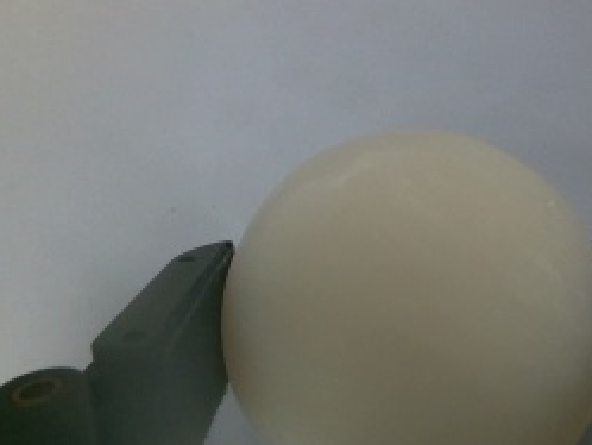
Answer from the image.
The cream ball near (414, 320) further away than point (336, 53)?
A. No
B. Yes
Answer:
A. No
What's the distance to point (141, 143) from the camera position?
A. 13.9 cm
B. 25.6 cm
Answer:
A. 13.9 cm
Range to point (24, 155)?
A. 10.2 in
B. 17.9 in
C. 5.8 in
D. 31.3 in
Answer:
C. 5.8 in
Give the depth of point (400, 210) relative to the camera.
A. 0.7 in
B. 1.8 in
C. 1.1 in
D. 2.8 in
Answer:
D. 2.8 in
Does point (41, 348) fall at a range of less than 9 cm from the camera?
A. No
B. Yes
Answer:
A. No
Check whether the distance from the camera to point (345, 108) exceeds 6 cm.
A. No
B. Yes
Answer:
B. Yes
